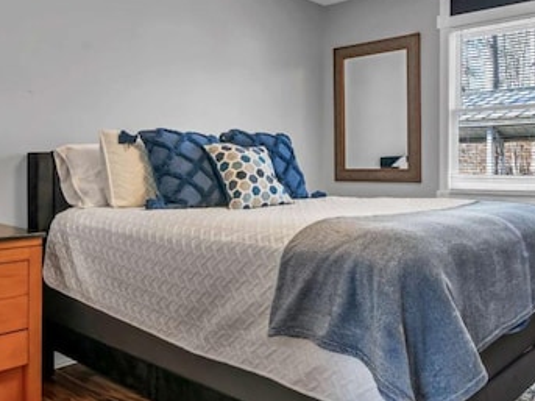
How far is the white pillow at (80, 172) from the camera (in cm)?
274.6
